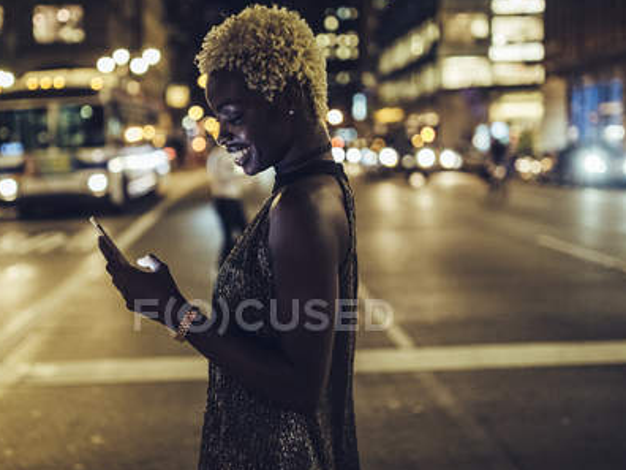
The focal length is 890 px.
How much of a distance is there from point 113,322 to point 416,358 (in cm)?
322

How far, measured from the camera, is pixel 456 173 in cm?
5074

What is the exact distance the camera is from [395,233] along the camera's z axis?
56.5ft

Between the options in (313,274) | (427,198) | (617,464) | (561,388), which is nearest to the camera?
(313,274)

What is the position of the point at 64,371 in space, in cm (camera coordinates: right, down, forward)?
(-194, 106, 683)

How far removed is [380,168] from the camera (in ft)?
150

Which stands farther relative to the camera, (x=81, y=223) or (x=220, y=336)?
(x=81, y=223)

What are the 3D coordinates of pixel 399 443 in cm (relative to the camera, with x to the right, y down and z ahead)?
(50, 121, 522)

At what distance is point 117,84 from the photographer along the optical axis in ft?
80.3

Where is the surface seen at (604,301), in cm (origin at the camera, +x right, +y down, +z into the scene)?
(312, 71, 970)

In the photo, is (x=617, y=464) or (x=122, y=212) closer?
(x=617, y=464)

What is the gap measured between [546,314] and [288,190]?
769 cm

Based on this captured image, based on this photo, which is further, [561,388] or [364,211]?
[364,211]

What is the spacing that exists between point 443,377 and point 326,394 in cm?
483

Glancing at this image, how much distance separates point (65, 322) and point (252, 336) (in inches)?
289

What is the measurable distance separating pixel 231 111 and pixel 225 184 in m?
10.2

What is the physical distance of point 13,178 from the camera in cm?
2205

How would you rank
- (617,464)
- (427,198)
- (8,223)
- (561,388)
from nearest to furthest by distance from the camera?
(617,464)
(561,388)
(8,223)
(427,198)

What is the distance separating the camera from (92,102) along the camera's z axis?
2249 centimetres

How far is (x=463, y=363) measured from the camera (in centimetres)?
713

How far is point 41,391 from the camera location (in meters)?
6.27

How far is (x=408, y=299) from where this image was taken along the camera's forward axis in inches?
395

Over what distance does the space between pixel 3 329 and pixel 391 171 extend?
132 ft
